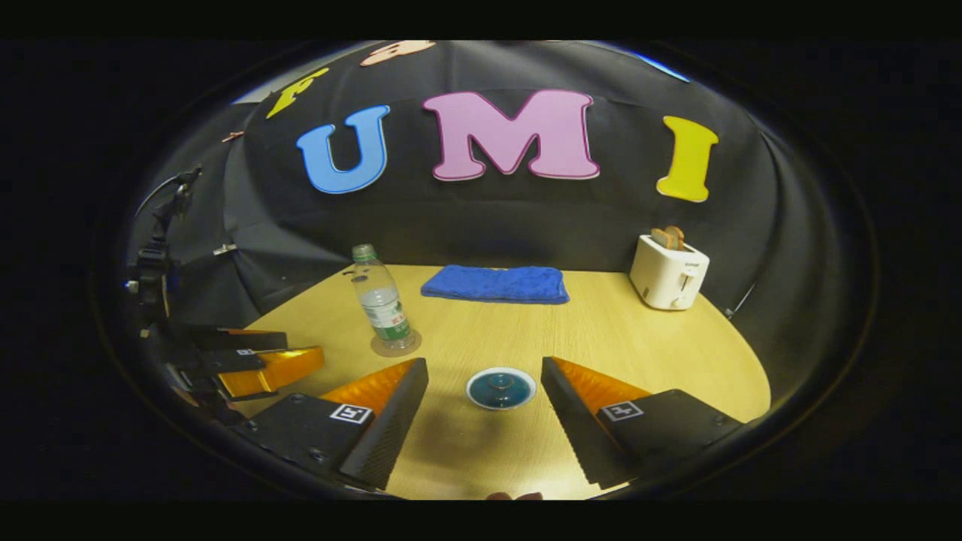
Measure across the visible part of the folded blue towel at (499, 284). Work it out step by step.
Real span: about 33.9 cm
Edges: (425, 282), (564, 286)
Span in pixels = sqrt((564 - 425)^2 + (286 - 282)^2) = 139 px
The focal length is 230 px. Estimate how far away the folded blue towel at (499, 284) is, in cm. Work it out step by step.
Depth = focal length * real span / span in pixels = 230 * 33.9 / 139 = 56.1 cm
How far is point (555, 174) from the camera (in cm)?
39.4
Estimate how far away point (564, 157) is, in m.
0.357
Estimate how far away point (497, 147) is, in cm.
37.3
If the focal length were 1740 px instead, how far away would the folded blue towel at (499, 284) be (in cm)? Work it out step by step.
Depth = focal length * real span / span in pixels = 1740 * 33.9 / 139 = 424.4 cm
